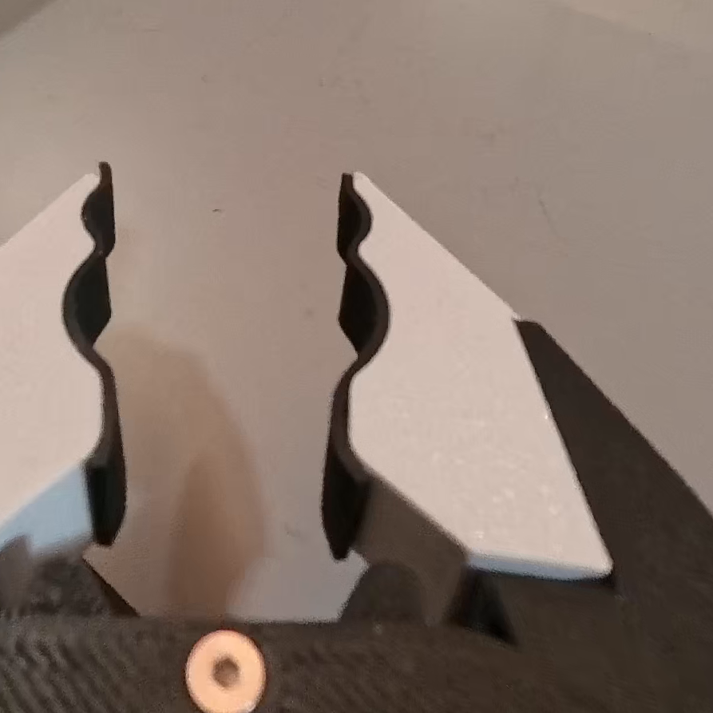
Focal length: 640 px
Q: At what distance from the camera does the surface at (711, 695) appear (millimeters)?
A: 66 mm.
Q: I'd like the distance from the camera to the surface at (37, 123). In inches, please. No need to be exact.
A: 9 in.
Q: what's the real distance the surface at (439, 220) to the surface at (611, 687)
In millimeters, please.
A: 181 mm.
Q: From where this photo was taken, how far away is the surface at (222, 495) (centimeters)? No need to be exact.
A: 17 cm.
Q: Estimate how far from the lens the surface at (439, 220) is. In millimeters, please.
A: 229 mm.
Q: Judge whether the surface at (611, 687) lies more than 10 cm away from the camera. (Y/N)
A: N.
